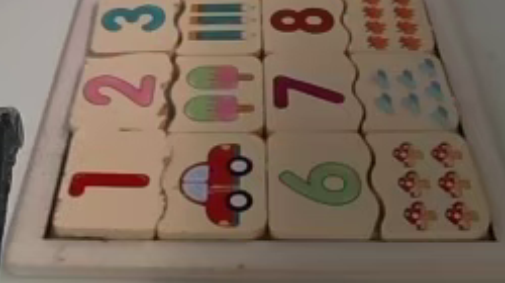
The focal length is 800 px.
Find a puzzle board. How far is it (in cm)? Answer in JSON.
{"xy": [265, 114], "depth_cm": 24.3}
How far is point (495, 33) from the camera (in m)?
0.279
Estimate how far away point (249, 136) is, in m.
0.235
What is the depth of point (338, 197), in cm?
21.6
